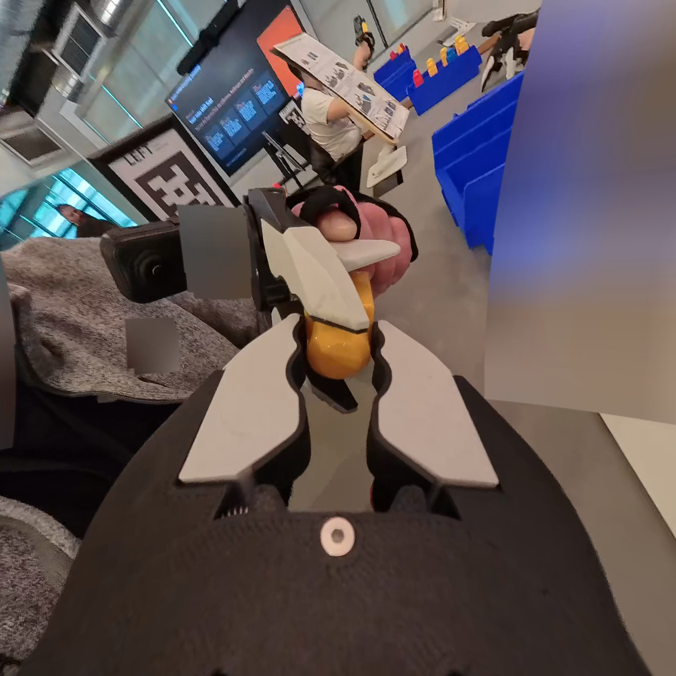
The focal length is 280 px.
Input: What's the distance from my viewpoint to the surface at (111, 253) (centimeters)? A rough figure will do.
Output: 16 centimeters.
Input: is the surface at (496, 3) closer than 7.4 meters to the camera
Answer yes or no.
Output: Yes.
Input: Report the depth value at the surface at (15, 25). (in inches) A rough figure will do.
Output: 93 inches.
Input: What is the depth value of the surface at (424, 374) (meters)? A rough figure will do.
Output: 0.09 meters.
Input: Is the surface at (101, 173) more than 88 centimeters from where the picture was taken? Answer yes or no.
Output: No.
